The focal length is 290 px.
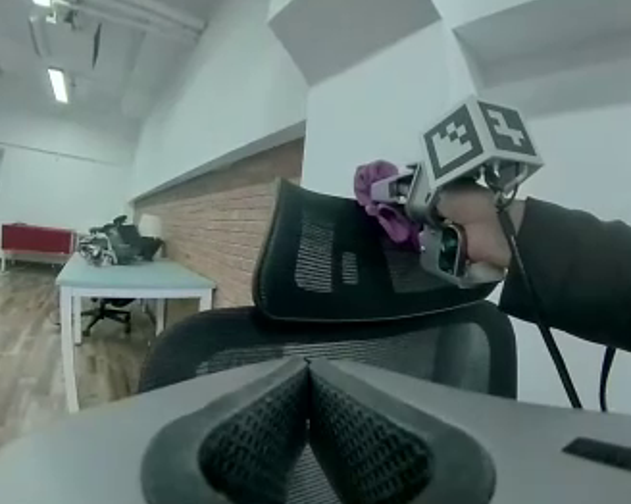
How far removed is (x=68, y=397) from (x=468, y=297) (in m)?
1.779

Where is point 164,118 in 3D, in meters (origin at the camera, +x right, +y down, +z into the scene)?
(-1.537, -1.337, 2.543)

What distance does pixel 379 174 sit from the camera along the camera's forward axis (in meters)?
0.372

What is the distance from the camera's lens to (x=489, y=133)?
0.673 feet

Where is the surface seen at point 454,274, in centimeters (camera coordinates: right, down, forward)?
(13.4, 2.3, 26.6)

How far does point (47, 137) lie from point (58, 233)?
1464 millimetres

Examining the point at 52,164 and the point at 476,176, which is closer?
the point at 476,176

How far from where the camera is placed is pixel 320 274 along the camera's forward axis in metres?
0.290

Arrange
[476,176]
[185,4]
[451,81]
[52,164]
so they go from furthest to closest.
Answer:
1. [52,164]
2. [185,4]
3. [451,81]
4. [476,176]

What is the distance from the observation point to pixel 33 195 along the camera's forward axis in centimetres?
317.7

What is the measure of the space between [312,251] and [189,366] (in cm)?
15.3

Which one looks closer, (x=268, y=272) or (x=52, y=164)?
(x=268, y=272)

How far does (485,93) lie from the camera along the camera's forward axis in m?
0.546

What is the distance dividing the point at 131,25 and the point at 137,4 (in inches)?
10.12

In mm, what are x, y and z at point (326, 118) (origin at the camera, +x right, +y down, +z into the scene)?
(28, -338, 687)

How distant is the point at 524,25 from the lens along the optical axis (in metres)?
0.385

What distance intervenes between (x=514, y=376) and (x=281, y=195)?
1.566ft

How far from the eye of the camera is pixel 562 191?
45.3 centimetres

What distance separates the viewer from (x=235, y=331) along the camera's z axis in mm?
257

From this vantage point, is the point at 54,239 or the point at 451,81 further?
the point at 54,239

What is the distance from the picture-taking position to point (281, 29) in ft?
2.057

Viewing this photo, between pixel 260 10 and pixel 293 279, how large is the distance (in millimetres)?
1575

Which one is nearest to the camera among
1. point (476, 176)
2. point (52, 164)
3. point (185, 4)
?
point (476, 176)
